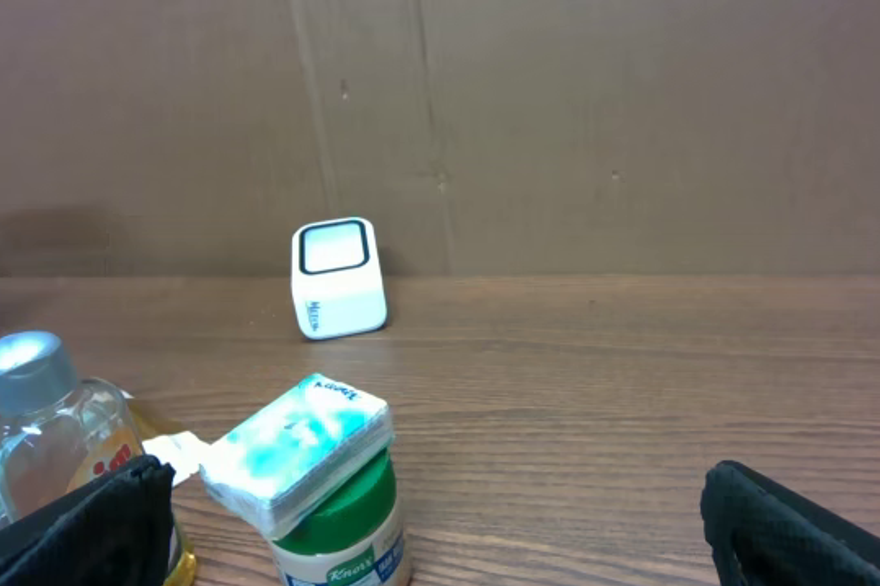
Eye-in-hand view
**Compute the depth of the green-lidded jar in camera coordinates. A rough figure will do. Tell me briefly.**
Approximately 23 centimeters.

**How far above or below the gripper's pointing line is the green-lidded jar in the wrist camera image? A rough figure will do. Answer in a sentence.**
Go 13 centimeters down.

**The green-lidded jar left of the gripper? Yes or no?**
yes

